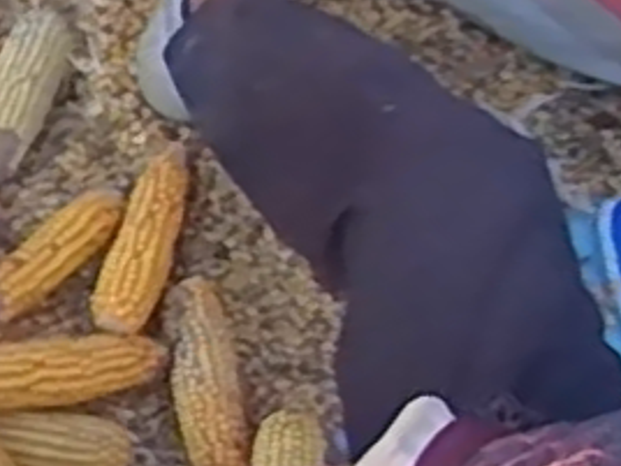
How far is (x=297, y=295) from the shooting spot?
104.5 cm

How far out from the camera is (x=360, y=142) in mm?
773

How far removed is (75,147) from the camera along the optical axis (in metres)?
1.02

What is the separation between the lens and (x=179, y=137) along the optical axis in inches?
40.94

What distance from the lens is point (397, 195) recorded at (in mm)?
750

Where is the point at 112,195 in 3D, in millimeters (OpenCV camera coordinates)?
(-148, -28, 992)

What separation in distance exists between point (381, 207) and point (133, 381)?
272mm

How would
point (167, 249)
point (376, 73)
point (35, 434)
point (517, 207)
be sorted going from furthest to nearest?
point (167, 249), point (35, 434), point (376, 73), point (517, 207)

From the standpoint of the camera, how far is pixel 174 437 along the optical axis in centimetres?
94.7

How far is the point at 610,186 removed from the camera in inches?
44.54

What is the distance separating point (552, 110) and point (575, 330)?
0.45 m

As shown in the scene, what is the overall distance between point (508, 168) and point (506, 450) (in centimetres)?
21.7

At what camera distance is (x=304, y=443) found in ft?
3.20

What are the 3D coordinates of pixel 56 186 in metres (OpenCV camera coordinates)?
(-0.193, -0.036, 1.009)

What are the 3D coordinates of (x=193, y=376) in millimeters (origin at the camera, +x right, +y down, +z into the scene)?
(-83, 102, 951)

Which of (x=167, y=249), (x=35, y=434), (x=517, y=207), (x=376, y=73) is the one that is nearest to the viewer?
(x=517, y=207)

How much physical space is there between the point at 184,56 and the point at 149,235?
133 mm

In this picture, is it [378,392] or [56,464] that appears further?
[56,464]

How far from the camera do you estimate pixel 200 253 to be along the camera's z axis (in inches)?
40.39

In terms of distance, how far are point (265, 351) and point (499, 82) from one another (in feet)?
0.98

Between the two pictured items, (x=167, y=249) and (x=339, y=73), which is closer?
(x=339, y=73)

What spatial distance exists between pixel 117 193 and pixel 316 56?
0.22 metres

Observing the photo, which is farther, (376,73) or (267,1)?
(267,1)
